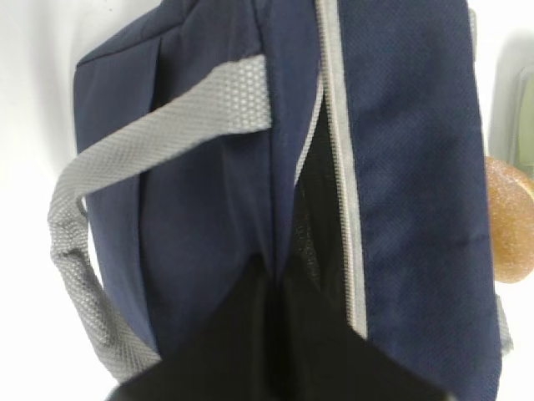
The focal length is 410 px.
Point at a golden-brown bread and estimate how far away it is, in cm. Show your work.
Location: (511, 190)
Edges: (509, 165), (518, 281)
Span in pixels = √((518 - 509)² + (281 - 165)²) = 116 px
Actual span ≈ 9.0 cm
Distance from the camera = focal length × actual span / span in pixels = 410 × 9.0 / 116 = 31.8 cm
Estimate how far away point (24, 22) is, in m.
0.264
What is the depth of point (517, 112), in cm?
35.1
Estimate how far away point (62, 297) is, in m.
0.266
